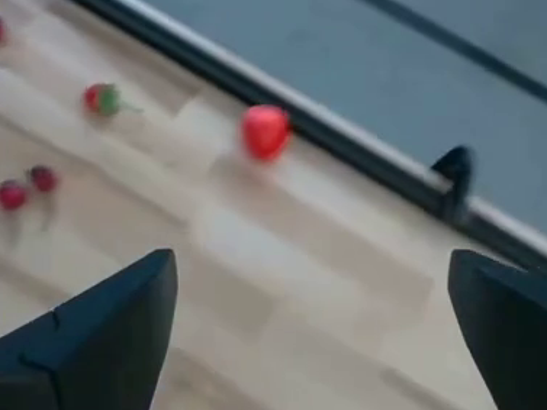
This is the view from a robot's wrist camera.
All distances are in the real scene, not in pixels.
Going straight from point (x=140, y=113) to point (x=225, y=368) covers twenty-three centimetres.
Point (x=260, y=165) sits forty-three centimetres from the camera.
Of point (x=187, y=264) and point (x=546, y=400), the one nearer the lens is point (x=546, y=400).
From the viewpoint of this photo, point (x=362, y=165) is forty-three centimetres away.
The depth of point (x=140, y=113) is forty-three centimetres.
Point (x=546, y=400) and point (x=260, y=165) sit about thirty-six centimetres from each other.
